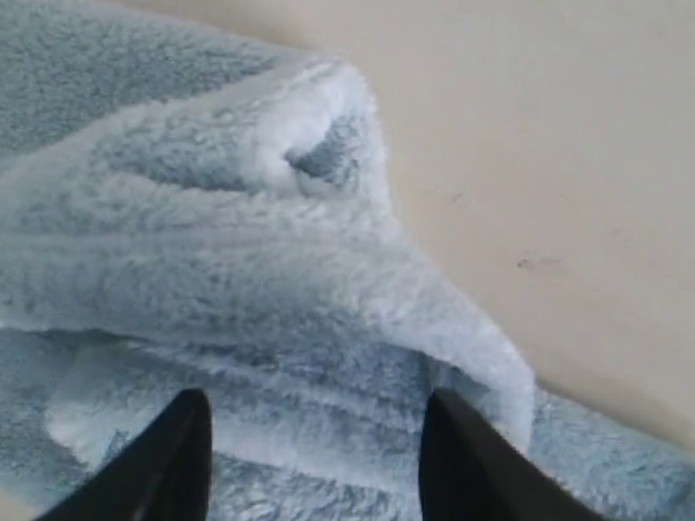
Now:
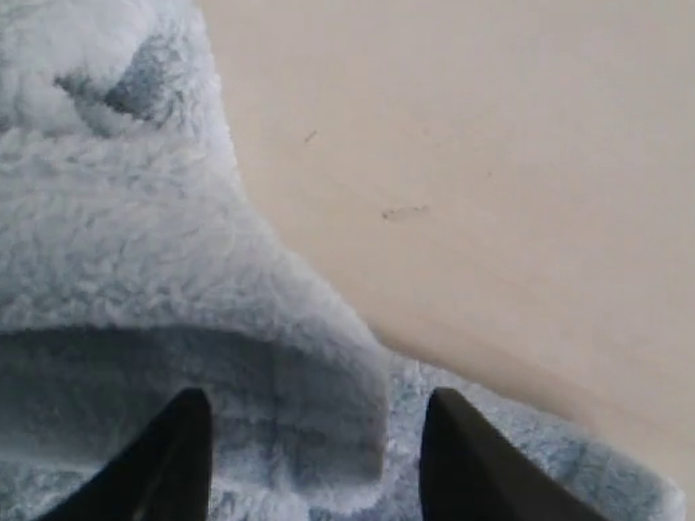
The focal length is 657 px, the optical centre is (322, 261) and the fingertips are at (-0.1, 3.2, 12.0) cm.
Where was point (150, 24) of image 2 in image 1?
[340, 109]
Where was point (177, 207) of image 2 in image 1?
[377, 253]
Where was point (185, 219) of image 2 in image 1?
[384, 263]
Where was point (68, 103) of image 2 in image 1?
[290, 172]
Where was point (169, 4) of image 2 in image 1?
[353, 93]
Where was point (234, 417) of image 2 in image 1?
[396, 427]
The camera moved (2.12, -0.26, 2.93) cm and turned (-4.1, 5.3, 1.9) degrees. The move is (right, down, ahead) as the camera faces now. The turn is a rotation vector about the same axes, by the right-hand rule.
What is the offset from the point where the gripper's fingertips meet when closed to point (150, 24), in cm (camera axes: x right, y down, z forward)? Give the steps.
Match in image 1: (340, 109)
Lens distortion: small
With the camera's turn undone = (340, 109) rotated by (4.1, -5.3, -1.9) degrees = (273, 59)
Parallax in x = 273 - 150 = 123 px
Pixels from centre = 273 - 322 = -49 px
Depth = (focal length × move right - pixels from centre × move ahead) / parallax = (657 × 2.12 - (-49) × 2.93) / 123 = (1392.84 - (-143.57)) / 123 = 1536.41 / 123 = 12.5 cm
Right of the camera = (x - centre x) × depth / focal length = (150 - 322) × 12.5 / 657 = -3.3 cm
Down from the camera = (y - centre y) × depth / focal length = (24 - 261) × 12.5 / 657 = -4.5 cm
Offset = (right, down, depth) - fingertips = (-3.3, -4.5, 12.5) - (-0.1, 3.2, 12.0) = (-3.2, -7.7, 0.5) cm
Between the fingers? no
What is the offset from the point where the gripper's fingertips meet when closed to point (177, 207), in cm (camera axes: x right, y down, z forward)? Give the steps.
Match in image 1: (377, 253)
Lens distortion: small
With the camera's turn undone = (377, 253) rotated by (4.1, -5.3, -1.9) degrees = (315, 205)
Parallax in x = 315 - 177 = 138 px
Pixels from centre = 315 - 322 = -7 px
Depth = (focal length × move right - pixels from centre × move ahead) / parallax = (657 × 2.12 - (-7) × 2.93) / 138 = (1392.84 - (-20.51)) / 138 = 1413.35 / 138 = 10.2 cm
Right of the camera = (x - centre x) × depth / focal length = (177 - 322) × 10.2 / 657 = -2.3 cm
Down from the camera = (y - centre y) × depth / focal length = (207 - 261) × 10.2 / 657 = -0.8 cm
Offset = (right, down, depth) - fingertips = (-2.3, -0.8, 10.2) - (-0.1, 3.2, 12.0) = (-2.2, -4.0, -1.8) cm
Between the fingers? no
